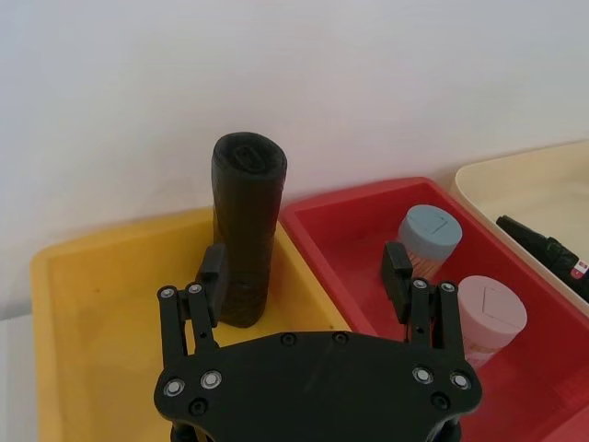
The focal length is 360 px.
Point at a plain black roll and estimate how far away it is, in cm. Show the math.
Position in the image: (246, 230)
Edge pixels: (213, 229), (275, 229)
Apparent size = 275 - 213 = 62 px
Physical size: about 4.2 cm
Distance = focal length * physical size / apparent size = 360 * 4.2 / 62 = 24.4 cm
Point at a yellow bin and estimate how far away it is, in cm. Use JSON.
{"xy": [84, 304], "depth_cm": 29.1}
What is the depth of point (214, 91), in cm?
24.5
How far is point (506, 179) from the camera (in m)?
0.477
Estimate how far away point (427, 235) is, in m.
0.310
